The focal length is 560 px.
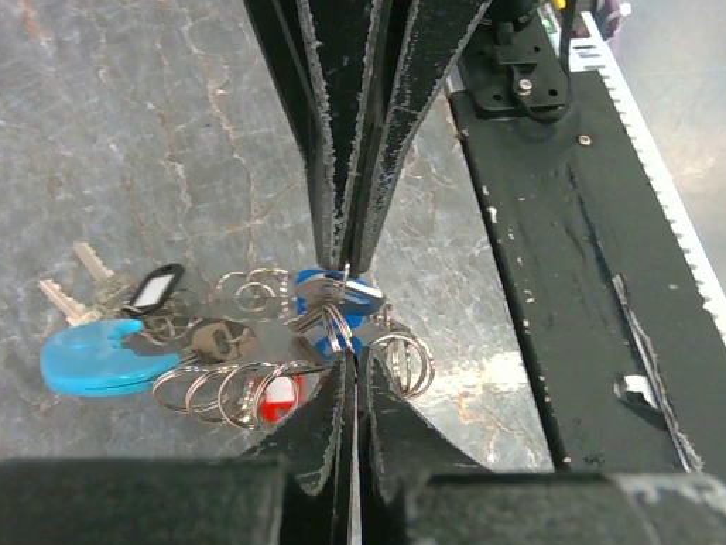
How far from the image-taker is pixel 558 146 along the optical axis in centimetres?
36.6

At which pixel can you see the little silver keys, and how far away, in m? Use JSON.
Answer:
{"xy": [72, 305], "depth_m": 0.296}

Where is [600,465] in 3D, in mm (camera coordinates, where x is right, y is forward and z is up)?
(123, 281, -100)

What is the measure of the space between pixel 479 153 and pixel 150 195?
20.6cm

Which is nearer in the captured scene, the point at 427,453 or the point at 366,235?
the point at 427,453

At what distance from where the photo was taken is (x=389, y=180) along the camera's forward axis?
0.124m

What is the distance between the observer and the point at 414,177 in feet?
1.150

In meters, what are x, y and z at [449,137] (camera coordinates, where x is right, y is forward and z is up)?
(0.057, 0.367, 0.088)

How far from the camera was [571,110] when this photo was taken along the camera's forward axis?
37.9cm

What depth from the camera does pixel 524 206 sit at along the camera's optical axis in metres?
0.345

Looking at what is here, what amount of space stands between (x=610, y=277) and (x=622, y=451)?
10.0 cm

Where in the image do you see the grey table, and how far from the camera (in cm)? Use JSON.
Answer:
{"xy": [75, 95], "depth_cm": 35.7}

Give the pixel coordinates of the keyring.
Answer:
(109, 357)

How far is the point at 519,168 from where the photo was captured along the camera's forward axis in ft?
1.172

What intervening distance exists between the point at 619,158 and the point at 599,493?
14.84 inches

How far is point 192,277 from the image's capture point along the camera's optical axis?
31.0 centimetres

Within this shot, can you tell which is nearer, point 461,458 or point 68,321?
point 461,458

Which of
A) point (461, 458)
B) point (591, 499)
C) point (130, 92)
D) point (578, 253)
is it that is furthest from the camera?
point (130, 92)

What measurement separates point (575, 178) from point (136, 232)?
0.271 m

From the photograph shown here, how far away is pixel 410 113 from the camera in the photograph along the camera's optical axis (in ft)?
0.371
